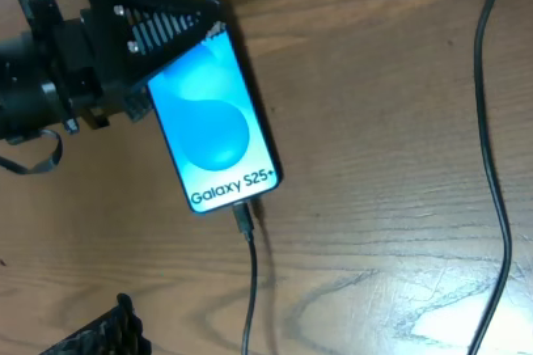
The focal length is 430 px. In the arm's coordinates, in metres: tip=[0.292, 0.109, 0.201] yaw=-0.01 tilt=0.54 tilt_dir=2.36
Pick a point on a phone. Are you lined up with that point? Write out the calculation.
Phone: pixel (216, 135)
Going straight down, the gripper lands at: (452, 210)
Offset right in the picture ~ -0.181 m
Offset up in the picture ~ 0.050 m
Picture right, in the arm's axes = (cos(yaw), sin(yaw)) = (cos(-0.01), sin(-0.01)) = (1.000, -0.010)
Picture up, in the arm's axes = (-sin(yaw), cos(yaw)) = (0.010, 1.000)
Move = offset right * picture right + offset up * picture up = -0.181 * (1.000, -0.010) + 0.050 * (0.010, 1.000) = (-0.180, 0.052) m
New position = tip + move = (0.292, 0.109) + (-0.180, 0.052) = (0.112, 0.161) m
Length of the move = sqrt((-0.180)**2 + 0.052**2) = 0.187 m
Lined up (within 0.02 m)? 0.187 >= 0.02, so no
